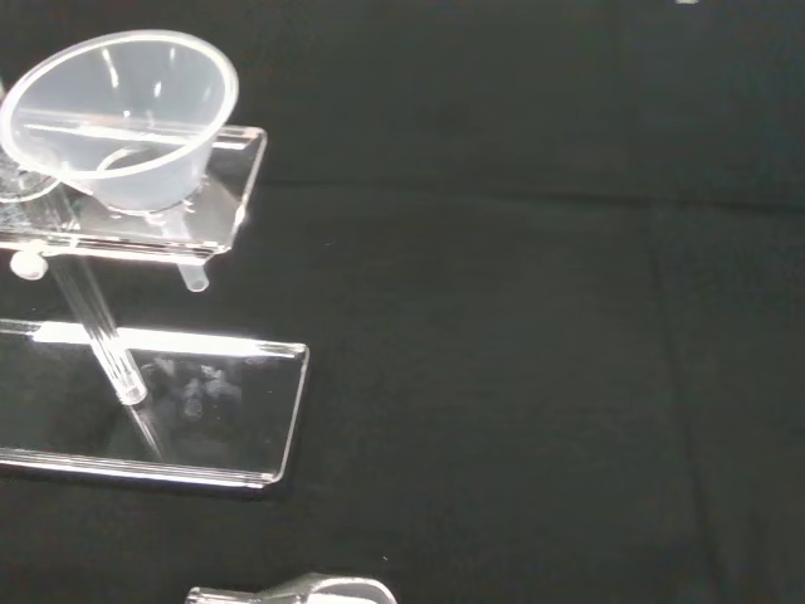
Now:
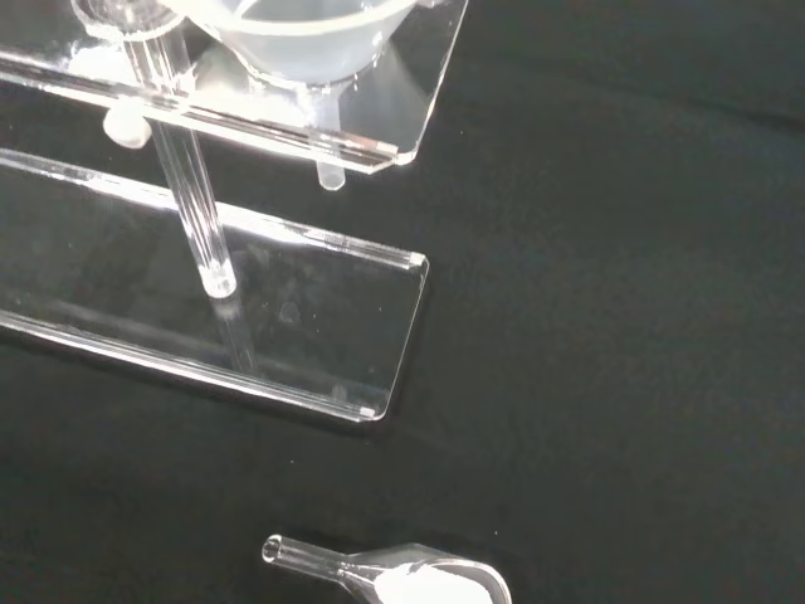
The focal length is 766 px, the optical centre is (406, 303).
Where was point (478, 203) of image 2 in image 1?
[347, 297]
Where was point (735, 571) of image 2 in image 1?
[583, 556]
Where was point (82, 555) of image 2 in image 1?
out of view
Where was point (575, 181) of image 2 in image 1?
[424, 269]
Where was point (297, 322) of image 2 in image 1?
[201, 414]
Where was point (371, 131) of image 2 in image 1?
[202, 235]
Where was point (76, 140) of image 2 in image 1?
[5, 301]
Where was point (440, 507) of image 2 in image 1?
[335, 545]
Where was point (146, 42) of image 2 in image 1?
[36, 200]
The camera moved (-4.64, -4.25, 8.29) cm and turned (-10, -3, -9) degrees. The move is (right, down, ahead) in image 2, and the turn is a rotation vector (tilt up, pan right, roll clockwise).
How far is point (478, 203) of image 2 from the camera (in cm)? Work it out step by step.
Same point in image 1: (347, 297)
Lens distortion: small
With the camera's turn undone = (347, 297) rotated by (10, 3, 9) degrees = (399, 156)
Shift in x = 399 - 478 = -79 px
Pixels from centre = 399 - 406 = -7 px
Depth = (focal length * move right - pixels from centre * move ahead) / shift = (766 * (-4.64) - (-7) * 8.29) / (-79) = (-3554.24 - (-58.03)) / (-79) = -3496.21 / (-79) = 44.3 cm
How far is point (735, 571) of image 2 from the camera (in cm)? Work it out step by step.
Same point in image 1: (583, 556)
Lens distortion: small
With the camera's turn undone = (583, 556) rotated by (10, 3, 9) degrees = (587, 443)
Shift in x = 587 - 735 = -148 px
Pixels from centre = 587 - 406 = 181 px
Depth = (focal length * move right - pixels from centre * move ahead) / shift = (766 * (-4.64) - 181 * 8.29) / (-148) = (-3554.24 - 1500.49) / (-148) = -5054.73 / (-148) = 34.2 cm
